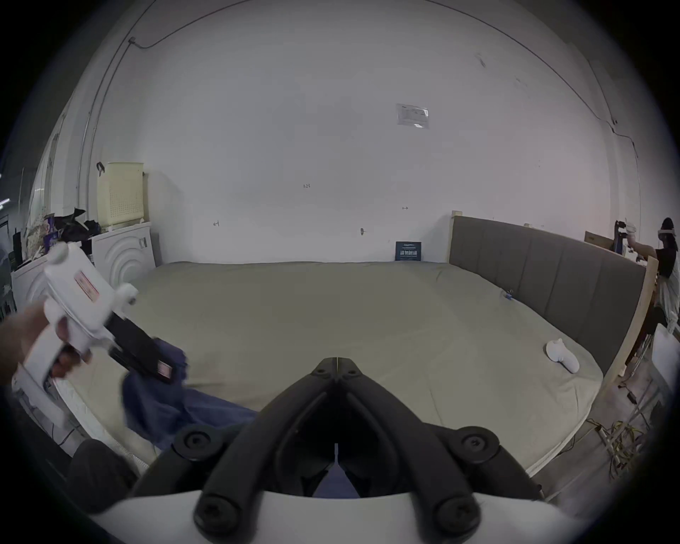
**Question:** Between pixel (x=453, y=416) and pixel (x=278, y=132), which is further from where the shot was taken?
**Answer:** pixel (x=278, y=132)

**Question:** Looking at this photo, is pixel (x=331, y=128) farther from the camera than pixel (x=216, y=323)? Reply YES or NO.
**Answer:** YES

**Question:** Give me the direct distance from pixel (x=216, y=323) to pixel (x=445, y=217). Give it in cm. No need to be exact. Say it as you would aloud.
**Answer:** one hundred thirty-eight centimetres

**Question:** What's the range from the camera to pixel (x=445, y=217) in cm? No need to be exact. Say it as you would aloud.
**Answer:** one hundred twenty centimetres

